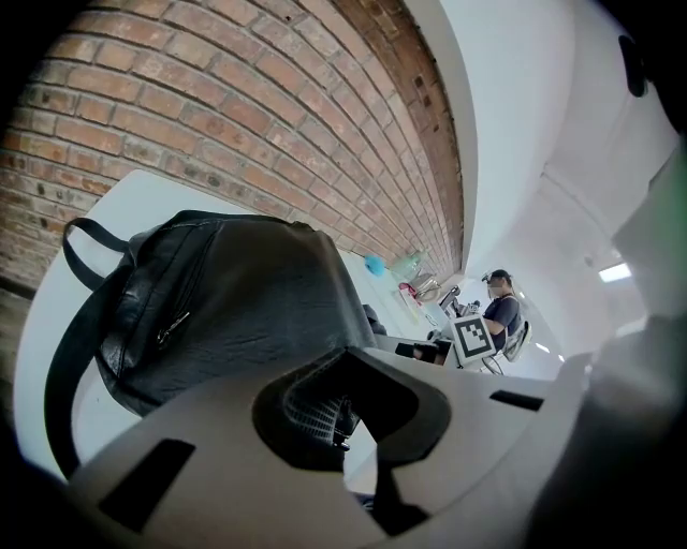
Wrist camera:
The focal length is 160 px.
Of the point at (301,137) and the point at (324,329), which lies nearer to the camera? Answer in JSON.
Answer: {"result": "point at (324,329)"}
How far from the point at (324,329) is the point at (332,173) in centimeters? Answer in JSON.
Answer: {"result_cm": 47}
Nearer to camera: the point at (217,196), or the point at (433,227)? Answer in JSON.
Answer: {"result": "point at (217,196)"}
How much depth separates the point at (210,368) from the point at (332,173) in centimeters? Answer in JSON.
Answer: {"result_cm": 37}
